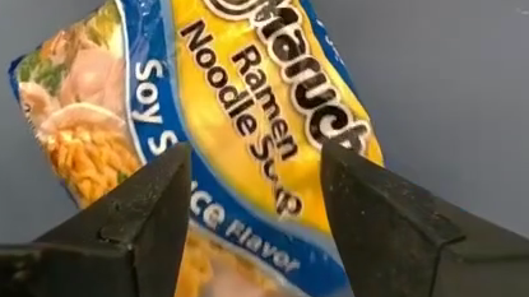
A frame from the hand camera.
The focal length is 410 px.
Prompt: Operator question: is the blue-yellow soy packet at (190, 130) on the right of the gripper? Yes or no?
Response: No.

